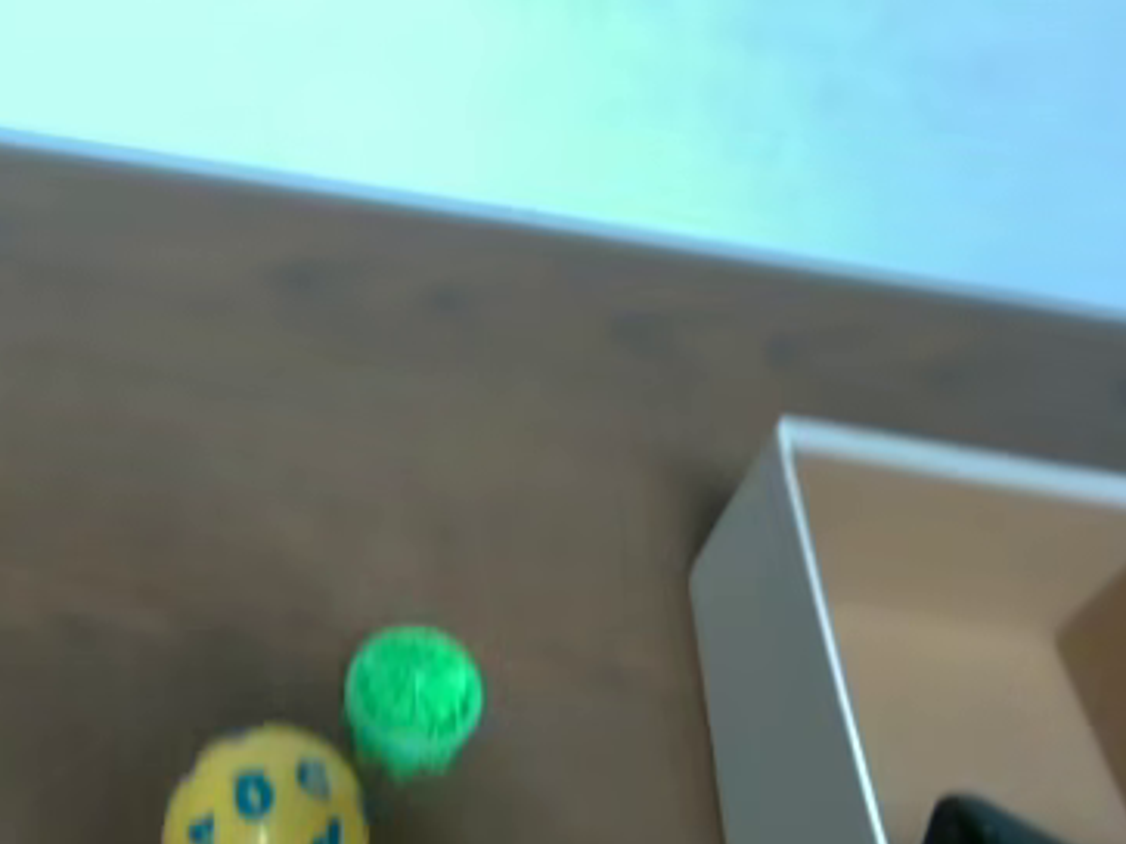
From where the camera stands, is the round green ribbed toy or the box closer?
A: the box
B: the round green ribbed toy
B

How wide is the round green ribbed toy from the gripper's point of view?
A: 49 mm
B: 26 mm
A

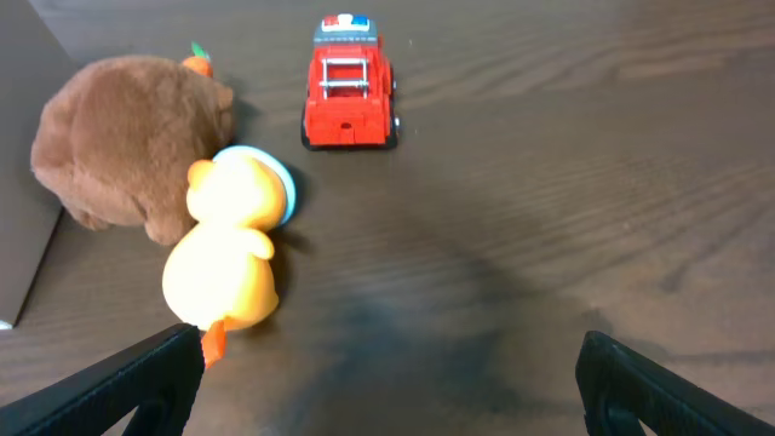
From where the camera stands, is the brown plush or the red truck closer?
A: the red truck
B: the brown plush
B

